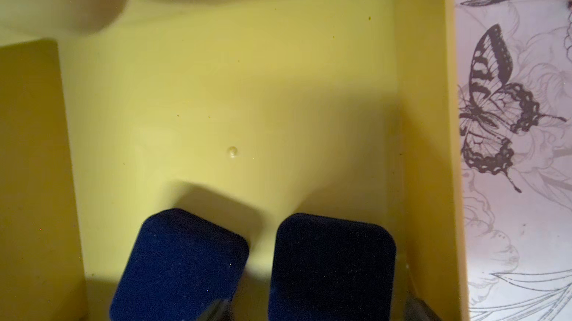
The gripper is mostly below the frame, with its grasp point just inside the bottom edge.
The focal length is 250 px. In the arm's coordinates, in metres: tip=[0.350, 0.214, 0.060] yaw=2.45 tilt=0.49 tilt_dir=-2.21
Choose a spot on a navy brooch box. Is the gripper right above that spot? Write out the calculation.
Navy brooch box: pixel (331, 281)
Spot straight below the gripper: (320, 285)
Gap right in the image ~ 0.006 m
Gap up in the image ~ 0.002 m
Image right, in the arm's axes = (cos(yaw), sin(yaw)) = (cos(2.45), sin(2.45)) = (-0.770, 0.638)
Image up, in the arm's axes = (-sin(yaw), cos(yaw)) = (-0.638, -0.770)
Move = gap right * image right + gap up * image up = 0.006 * (-0.770, 0.638) + 0.002 * (-0.638, -0.770) = (-0.006, 0.002) m
New position = tip + move = (0.350, 0.214) + (-0.006, 0.002) = (0.344, 0.216) m
Distance to move = sqrt((-0.006)**2 + 0.002**2) = 0.006 m
Lined up (within 0.02 m)? 0.006 < 0.02, so yes
